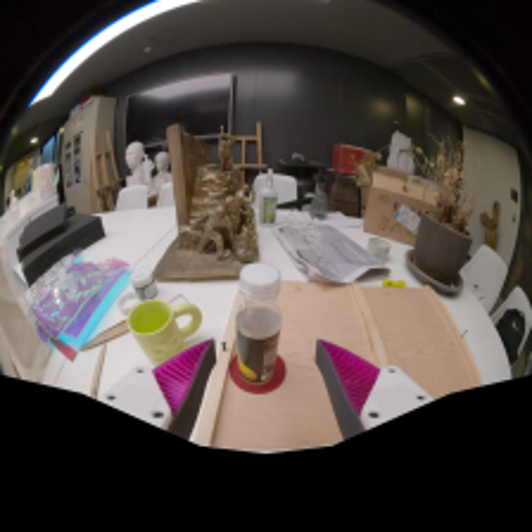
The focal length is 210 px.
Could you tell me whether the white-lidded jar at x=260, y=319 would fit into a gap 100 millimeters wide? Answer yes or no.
Yes.

